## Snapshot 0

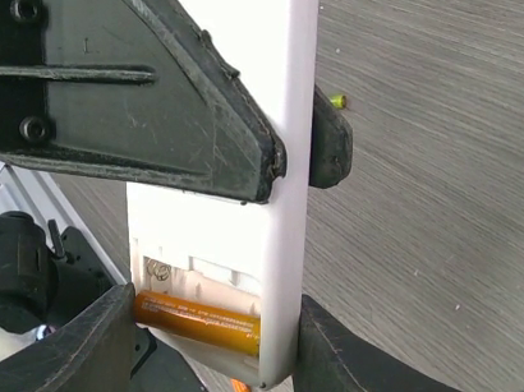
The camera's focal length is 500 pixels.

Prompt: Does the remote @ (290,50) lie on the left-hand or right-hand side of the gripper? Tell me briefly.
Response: Pretty sure it's right.

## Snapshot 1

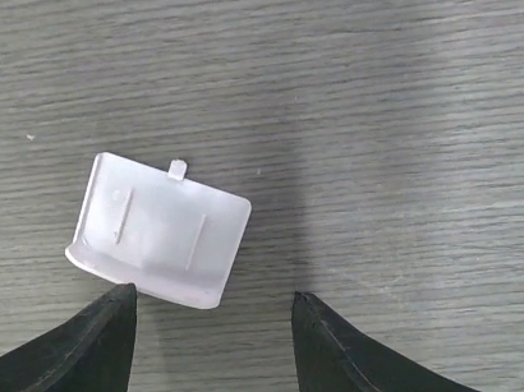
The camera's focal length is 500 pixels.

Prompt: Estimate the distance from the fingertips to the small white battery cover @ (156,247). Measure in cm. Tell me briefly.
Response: I estimate 2.4 cm.

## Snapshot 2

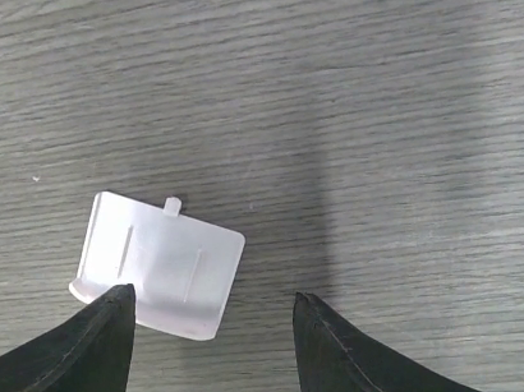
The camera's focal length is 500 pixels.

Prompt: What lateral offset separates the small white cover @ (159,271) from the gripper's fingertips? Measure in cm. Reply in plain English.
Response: 1.7 cm to the left to line up with the small white cover @ (159,271).

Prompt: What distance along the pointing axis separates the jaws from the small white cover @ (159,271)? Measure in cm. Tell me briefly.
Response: 1.2 cm or so.

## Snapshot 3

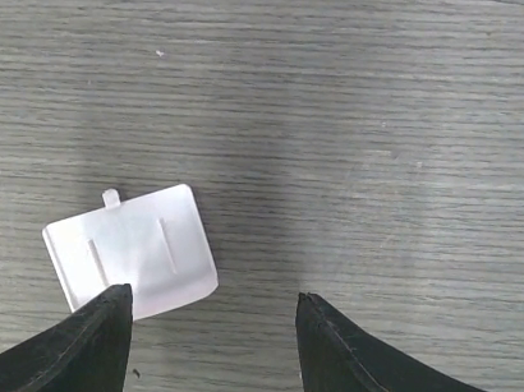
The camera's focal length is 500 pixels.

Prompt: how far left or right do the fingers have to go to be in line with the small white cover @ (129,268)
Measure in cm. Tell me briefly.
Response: That's 2.6 cm to the left.

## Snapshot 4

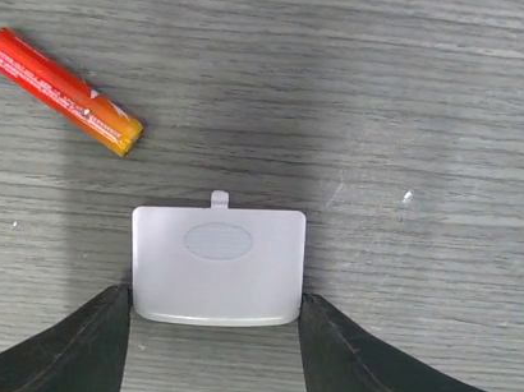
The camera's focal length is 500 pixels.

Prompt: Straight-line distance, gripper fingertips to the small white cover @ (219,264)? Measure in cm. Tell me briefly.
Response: Estimated at 1.6 cm.

